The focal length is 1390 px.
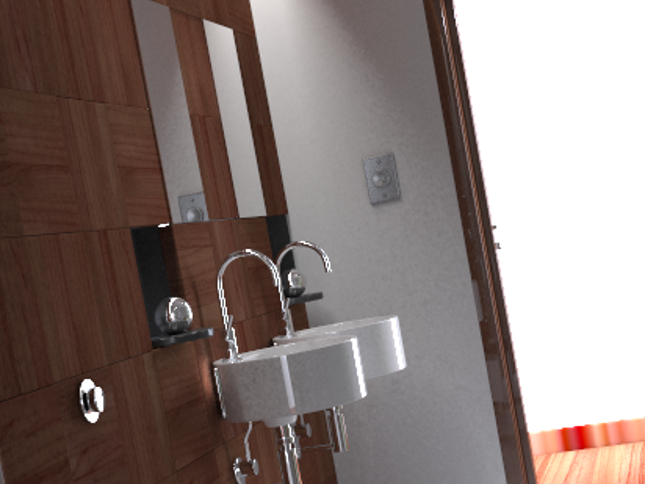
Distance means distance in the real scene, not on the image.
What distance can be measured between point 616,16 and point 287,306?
0.73 metres

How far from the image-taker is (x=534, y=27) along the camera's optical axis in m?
2.35

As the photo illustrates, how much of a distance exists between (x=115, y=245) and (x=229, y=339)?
0.28m

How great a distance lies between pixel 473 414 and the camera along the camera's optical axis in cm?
240

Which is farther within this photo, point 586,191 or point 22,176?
point 22,176

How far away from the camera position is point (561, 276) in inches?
92.7

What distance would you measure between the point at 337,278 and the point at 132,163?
431 millimetres

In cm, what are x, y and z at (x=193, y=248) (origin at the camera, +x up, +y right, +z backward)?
(-1, -23, -250)

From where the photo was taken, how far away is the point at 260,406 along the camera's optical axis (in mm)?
2486

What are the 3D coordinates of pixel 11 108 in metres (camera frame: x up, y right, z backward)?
(0.25, -0.58, -2.57)

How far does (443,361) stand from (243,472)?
42 centimetres

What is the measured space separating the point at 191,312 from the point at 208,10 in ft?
1.76

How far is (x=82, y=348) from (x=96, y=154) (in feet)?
1.18

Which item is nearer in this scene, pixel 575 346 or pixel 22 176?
pixel 575 346

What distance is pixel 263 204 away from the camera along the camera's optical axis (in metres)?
2.47

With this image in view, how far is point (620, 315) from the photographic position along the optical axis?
233cm

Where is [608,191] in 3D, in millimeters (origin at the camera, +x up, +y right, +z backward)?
(80, 467, -2333)

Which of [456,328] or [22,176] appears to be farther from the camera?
[22,176]

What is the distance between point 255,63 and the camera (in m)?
2.46

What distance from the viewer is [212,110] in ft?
8.15

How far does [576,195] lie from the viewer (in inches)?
92.3
